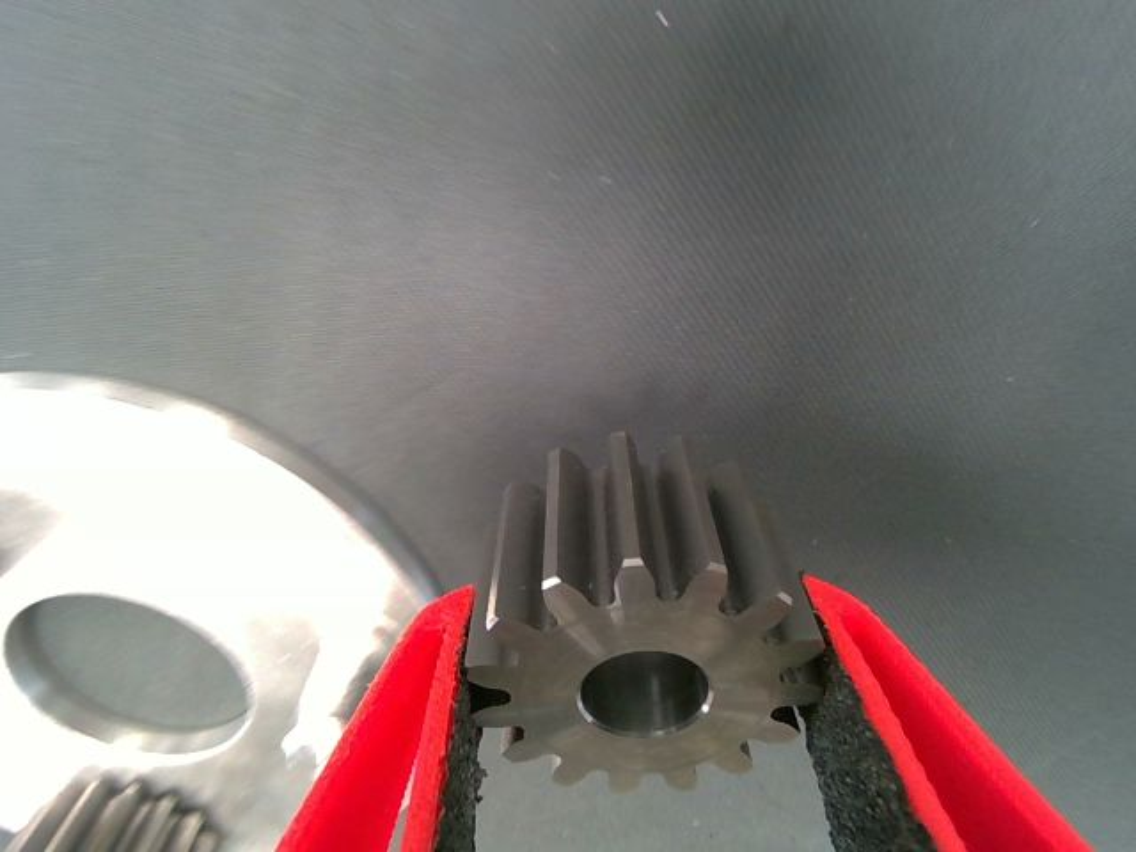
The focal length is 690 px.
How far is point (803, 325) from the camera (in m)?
0.11
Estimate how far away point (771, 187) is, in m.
0.10
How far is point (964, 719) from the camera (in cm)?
6.8
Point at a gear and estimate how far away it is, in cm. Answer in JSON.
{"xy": [645, 638], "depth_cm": 7.6}
